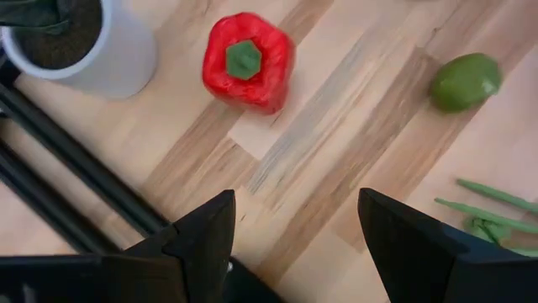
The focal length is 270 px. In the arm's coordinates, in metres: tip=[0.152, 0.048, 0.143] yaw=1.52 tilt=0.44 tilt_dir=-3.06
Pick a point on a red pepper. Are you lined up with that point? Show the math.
Red pepper: pixel (249, 59)
Where the gripper would land: (292, 187)
Gap right in the picture: about -0.030 m
Gap up in the picture: about 0.095 m
Picture right, in the arm's axes = (cos(yaw), sin(yaw)) = (cos(1.52), sin(1.52)) = (0.051, 0.999)
Picture up, in the arm's axes = (-sin(yaw), cos(yaw)) = (-0.999, 0.051)
Move = gap right * picture right + gap up * picture up = -0.030 * (0.051, 0.999) + 0.095 * (-0.999, 0.051) = (-0.096, -0.025) m
Goal = tip + move = (0.152, 0.048) + (-0.096, -0.025) = (0.056, 0.023) m
Distance to move = sqrt((-0.096)^2 + (-0.025)^2) = 0.099 m
Lined up (within 0.02 m)? 0.099 >= 0.02, so no
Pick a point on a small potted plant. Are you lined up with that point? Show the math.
Small potted plant: pixel (77, 42)
Where the gripper would land: (292, 187)
Gap right in the picture: about -0.171 m
Gap up in the picture: about 0.118 m
Picture right, in the arm's axes = (cos(yaw), sin(yaw)) = (cos(1.52), sin(1.52)) = (0.051, 0.999)
Picture up, in the arm's axes = (-sin(yaw), cos(yaw)) = (-0.999, 0.051)
Move = gap right * picture right + gap up * picture up = -0.171 * (0.051, 0.999) + 0.118 * (-0.999, 0.051) = (-0.127, -0.165) m
Goal = tip + move = (0.152, 0.048) + (-0.127, -0.165) = (0.025, -0.117) m
Distance to move = sqrt((-0.127)^2 + (-0.165)^2) = 0.208 m
Lined up (within 0.02 m)? 0.208 >= 0.02, so no
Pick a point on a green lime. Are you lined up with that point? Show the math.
Green lime: pixel (467, 80)
Where the gripper would land: (292, 187)
Gap right in the picture: about 0.144 m
Gap up in the picture: about 0.088 m
Picture right, in the arm's axes = (cos(yaw), sin(yaw)) = (cos(1.52), sin(1.52)) = (0.051, 0.999)
Picture up, in the arm's axes = (-sin(yaw), cos(yaw)) = (-0.999, 0.051)
Move = gap right * picture right + gap up * picture up = 0.144 * (0.051, 0.999) + 0.088 * (-0.999, 0.051) = (-0.081, 0.148) m
Goal = tip + move = (0.152, 0.048) + (-0.081, 0.148) = (0.071, 0.196) m
Distance to move = sqrt((-0.081)^2 + 0.148^2) = 0.169 m
Lined up (within 0.02 m)? 0.169 >= 0.02, so no
